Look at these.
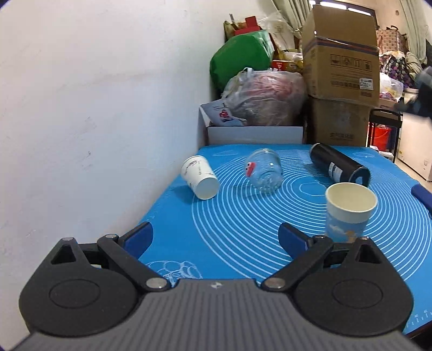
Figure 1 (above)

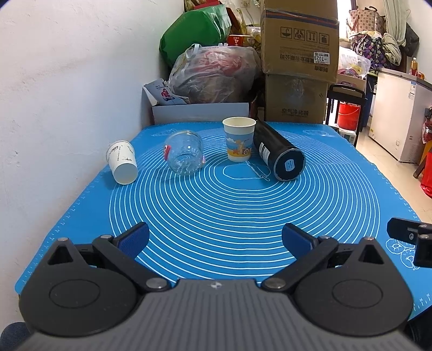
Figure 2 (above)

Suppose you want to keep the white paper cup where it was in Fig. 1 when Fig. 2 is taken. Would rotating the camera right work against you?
yes

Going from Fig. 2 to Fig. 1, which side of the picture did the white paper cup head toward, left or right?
right

